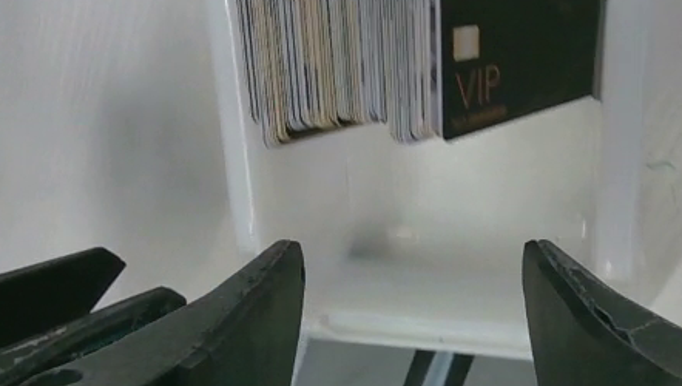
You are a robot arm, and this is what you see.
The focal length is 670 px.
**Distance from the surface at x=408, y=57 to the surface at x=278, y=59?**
Looks like 4 cm.

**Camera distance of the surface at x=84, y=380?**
The surface at x=84, y=380 sits about 8 cm away.

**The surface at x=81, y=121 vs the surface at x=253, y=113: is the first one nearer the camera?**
no

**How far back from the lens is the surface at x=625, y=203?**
It's roughly 24 cm from the lens.

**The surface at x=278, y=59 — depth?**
Estimated at 19 cm.

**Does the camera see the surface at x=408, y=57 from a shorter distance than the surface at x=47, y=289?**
yes

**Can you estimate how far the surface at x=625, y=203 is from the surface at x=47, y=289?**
22 cm or so.

